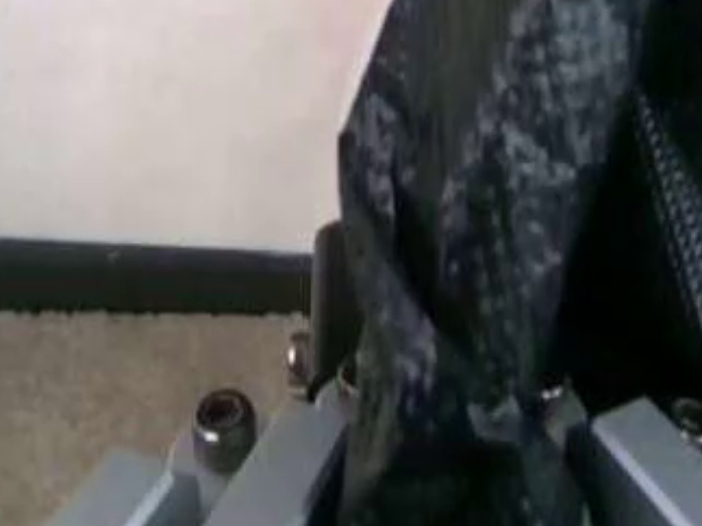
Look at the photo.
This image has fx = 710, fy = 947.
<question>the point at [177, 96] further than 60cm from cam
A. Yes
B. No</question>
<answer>B.</answer>
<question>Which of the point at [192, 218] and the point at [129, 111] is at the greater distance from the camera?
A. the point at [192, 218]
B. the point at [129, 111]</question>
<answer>A.</answer>
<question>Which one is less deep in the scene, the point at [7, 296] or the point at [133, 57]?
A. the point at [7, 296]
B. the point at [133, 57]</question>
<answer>B.</answer>
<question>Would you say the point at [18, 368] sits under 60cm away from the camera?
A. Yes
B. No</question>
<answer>A.</answer>
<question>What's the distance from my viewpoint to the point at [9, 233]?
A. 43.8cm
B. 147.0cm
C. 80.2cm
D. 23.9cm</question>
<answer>A.</answer>
